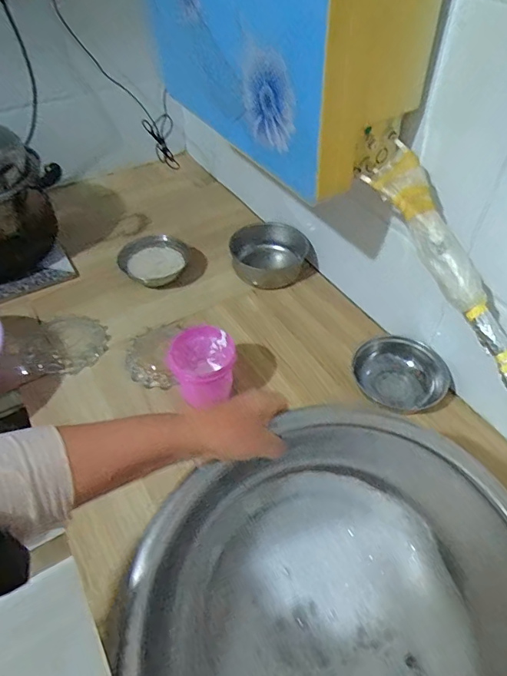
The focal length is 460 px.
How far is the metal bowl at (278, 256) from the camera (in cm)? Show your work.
Edge pixels: (230, 254), (316, 254)
True size ~ 17.0 cm
Size in the image = 316 - 230 = 86 px
Depth = focal length * true size / size in the image = 460 * 17.0 / 86 = 90.9 cm
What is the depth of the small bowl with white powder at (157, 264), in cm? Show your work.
Edge pixels: (117, 261), (188, 261)
True size ~ 14.4 cm
Size in the image = 188 - 117 = 71 px
Depth = focal length * true size / size in the image = 460 * 14.4 / 71 = 93.3 cm
